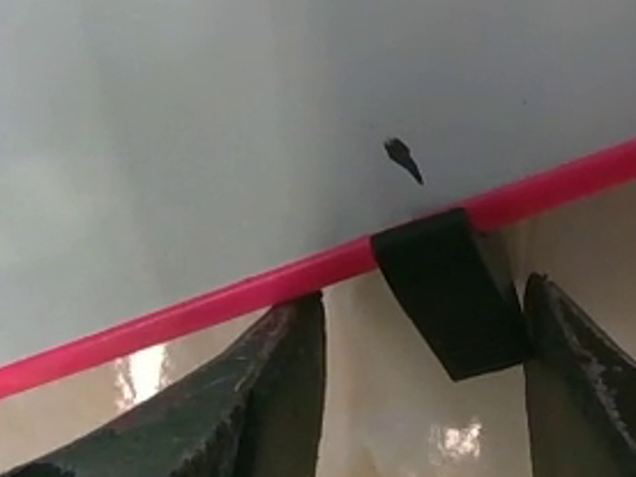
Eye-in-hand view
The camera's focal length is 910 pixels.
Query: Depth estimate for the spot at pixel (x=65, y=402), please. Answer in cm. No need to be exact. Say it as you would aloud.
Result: Nineteen centimetres.
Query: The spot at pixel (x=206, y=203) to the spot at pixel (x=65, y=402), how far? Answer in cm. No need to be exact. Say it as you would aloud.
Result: Five centimetres.
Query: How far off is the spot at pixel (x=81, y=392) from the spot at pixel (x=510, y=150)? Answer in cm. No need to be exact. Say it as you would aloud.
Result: Ten centimetres.
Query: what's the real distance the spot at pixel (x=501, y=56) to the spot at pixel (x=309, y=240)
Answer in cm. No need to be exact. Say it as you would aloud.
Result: Five centimetres.
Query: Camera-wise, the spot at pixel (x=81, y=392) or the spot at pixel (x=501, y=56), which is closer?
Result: The spot at pixel (x=501, y=56).
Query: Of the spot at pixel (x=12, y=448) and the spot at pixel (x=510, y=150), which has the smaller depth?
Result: The spot at pixel (x=510, y=150).
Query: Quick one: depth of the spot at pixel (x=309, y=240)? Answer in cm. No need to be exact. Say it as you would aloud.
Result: Sixteen centimetres.
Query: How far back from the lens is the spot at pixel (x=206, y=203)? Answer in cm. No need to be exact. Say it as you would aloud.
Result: Sixteen centimetres.
